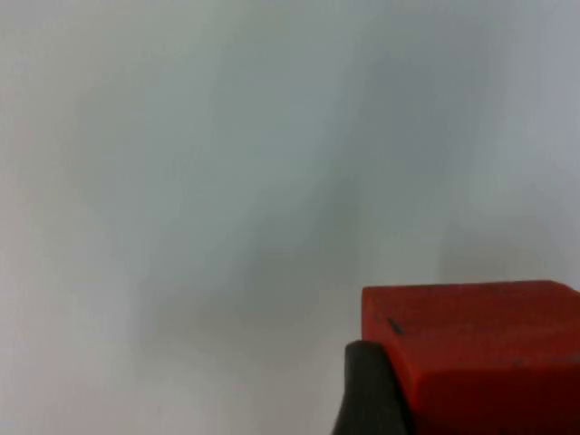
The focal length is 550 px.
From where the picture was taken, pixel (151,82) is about one hundred eighty-three millimetres away.
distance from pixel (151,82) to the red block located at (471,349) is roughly one hundred thirty-six millimetres
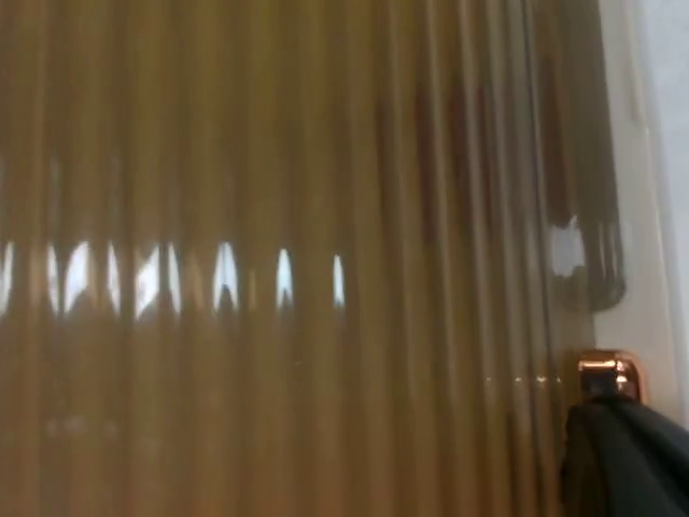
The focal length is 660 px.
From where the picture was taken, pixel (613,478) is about ninety-one millimetres away.
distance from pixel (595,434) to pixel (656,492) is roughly eighteen millimetres
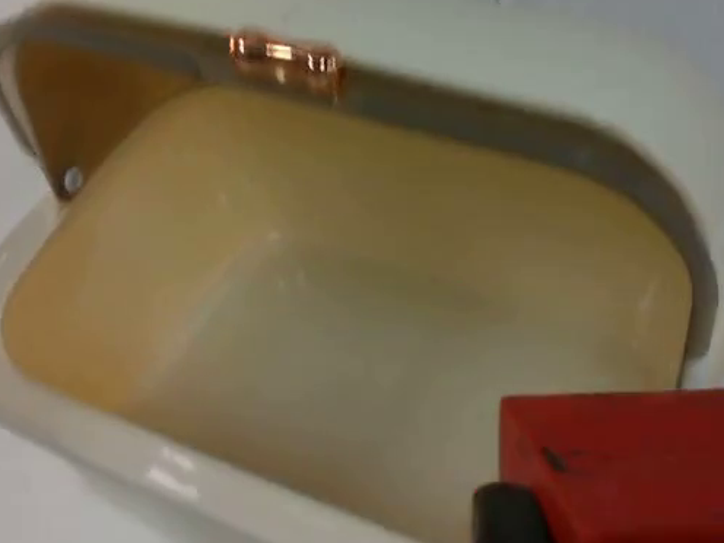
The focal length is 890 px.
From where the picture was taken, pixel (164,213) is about five hundred forty-one millimetres away.
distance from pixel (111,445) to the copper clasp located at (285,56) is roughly one hundred seventy-four millimetres
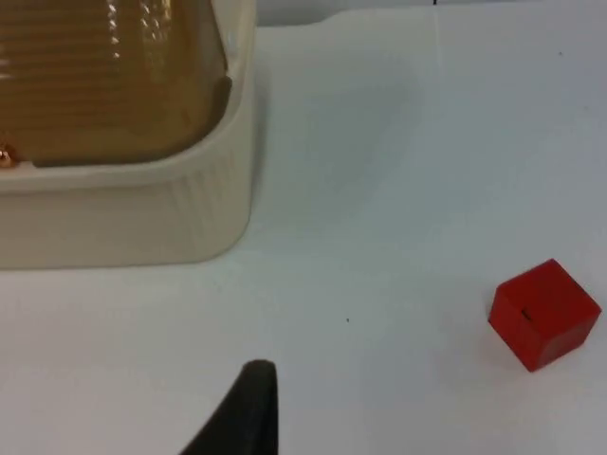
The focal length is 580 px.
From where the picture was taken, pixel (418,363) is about four hundred thirty-one millimetres away.
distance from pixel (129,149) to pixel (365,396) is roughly two hundred forty millimetres
